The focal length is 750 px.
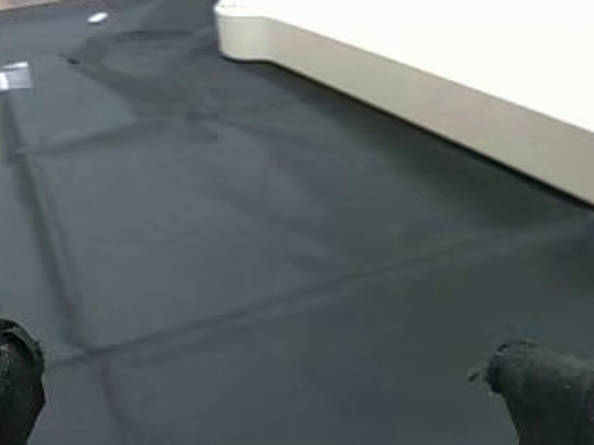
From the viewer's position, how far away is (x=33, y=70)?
51.4cm

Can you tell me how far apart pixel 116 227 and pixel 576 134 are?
8.04 inches

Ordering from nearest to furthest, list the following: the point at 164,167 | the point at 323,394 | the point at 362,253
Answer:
the point at 323,394 < the point at 362,253 < the point at 164,167

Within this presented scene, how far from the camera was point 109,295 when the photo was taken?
286mm

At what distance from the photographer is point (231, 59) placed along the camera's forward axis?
1.710ft

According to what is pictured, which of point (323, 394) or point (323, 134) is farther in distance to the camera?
point (323, 134)

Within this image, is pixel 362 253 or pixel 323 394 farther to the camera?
pixel 362 253

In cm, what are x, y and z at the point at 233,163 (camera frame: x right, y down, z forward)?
(-3.3, -3.0, 38.3)

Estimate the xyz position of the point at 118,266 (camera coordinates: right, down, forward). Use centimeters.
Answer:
(-7.4, 1.8, 30.4)

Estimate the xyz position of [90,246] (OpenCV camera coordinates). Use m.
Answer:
(-0.089, 0.010, 0.316)

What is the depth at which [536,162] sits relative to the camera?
0.355 meters

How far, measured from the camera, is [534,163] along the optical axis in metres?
0.356

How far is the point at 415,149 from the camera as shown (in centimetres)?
39.3

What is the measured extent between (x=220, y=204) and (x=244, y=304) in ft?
0.259

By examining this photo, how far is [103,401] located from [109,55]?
359 mm

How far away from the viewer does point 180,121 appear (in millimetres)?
431

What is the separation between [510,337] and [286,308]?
0.079 metres

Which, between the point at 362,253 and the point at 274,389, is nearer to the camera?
the point at 274,389

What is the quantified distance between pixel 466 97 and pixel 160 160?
0.157m

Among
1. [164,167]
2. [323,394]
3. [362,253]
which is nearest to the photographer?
[323,394]

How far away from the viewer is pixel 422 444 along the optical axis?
0.726 feet

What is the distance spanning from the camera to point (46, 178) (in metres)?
0.372

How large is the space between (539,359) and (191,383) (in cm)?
16.4
